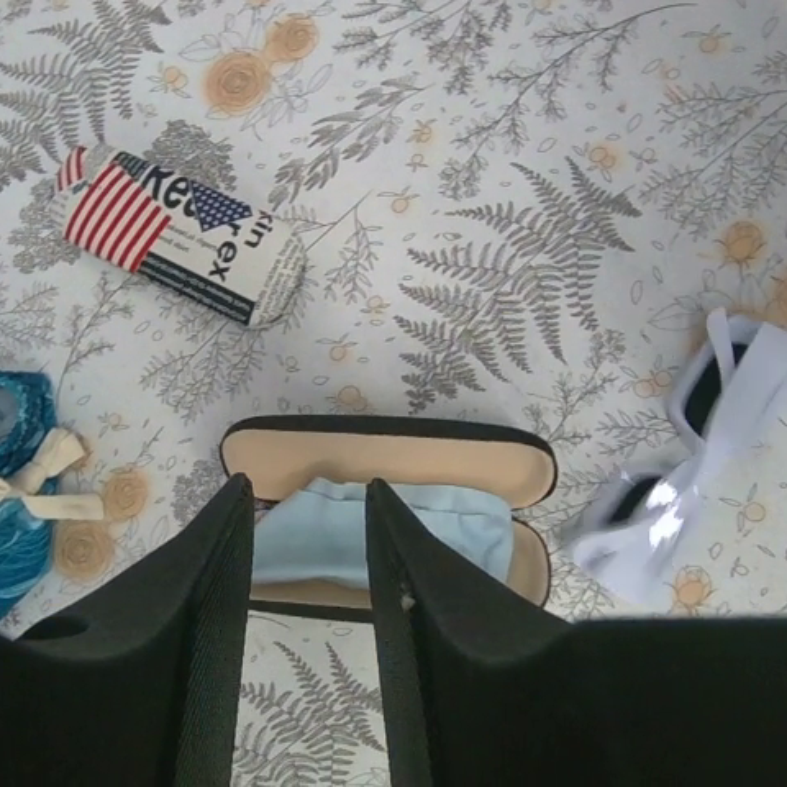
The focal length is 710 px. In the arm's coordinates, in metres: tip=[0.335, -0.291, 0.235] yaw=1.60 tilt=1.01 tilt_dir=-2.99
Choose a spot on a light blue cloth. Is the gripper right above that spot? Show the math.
Light blue cloth: pixel (310, 533)
Spot straight below the gripper: (400, 490)
Offset right in the image: about -0.044 m
Offset up in the image: about -0.022 m
Image right, in the arm's axes = (cos(yaw), sin(yaw)) = (cos(1.60), sin(1.60)) = (-0.029, 1.000)
Image up, in the arm's axes = (-sin(yaw), cos(yaw)) = (-1.000, -0.029)
Move = offset right * image right + offset up * image up = -0.044 * (-0.029, 1.000) + (-0.022) * (-1.000, -0.029) = (0.023, -0.043) m
Goal = tip + move = (0.335, -0.291) + (0.023, -0.043) = (0.358, -0.334) m
Distance to move = sqrt(0.023^2 + (-0.043)^2) = 0.049 m
Lined up (within 0.02 m)? 0.049 >= 0.02, so no
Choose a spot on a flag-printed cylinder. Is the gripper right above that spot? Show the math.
Flag-printed cylinder: pixel (156, 222)
Spot straight below the gripper: (400, 490)
Offset right in the image: about -0.125 m
Offset up in the image: about 0.142 m
Image right, in the arm's axes = (cos(yaw), sin(yaw)) = (cos(1.60), sin(1.60)) = (-0.029, 1.000)
Image up, in the arm's axes = (-sin(yaw), cos(yaw)) = (-1.000, -0.029)
Move = offset right * image right + offset up * image up = -0.125 * (-0.029, 1.000) + 0.142 * (-1.000, -0.029) = (-0.138, -0.129) m
Goal = tip + move = (0.335, -0.291) + (-0.138, -0.129) = (0.197, -0.420) m
Distance to move = sqrt((-0.138)^2 + (-0.129)^2) = 0.189 m
Lined up (within 0.02 m)? 0.189 >= 0.02, so no
